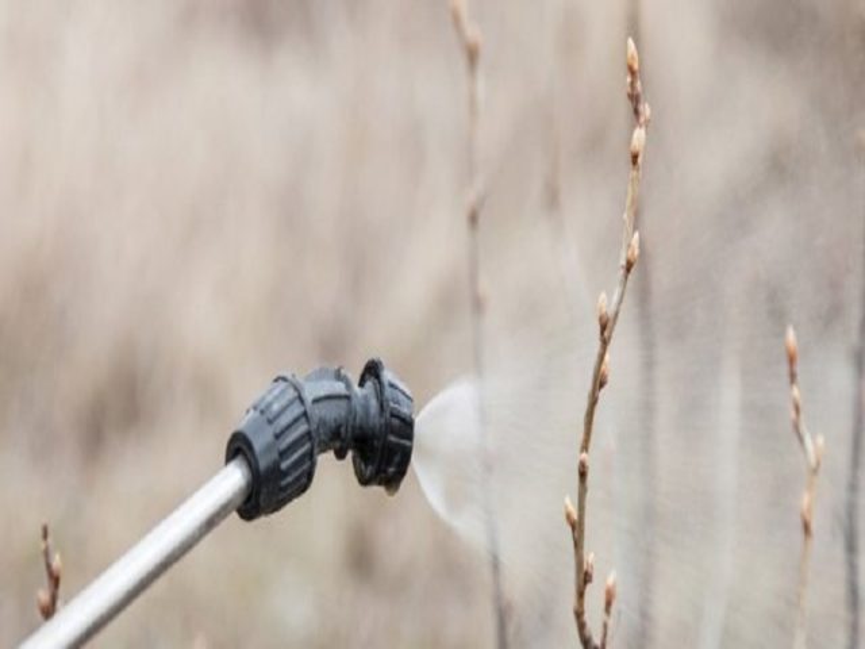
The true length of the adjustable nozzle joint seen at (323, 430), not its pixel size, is 3 inches.
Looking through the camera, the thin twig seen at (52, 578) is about 39 inches away.
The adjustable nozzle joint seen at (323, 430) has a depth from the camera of 36 inches.
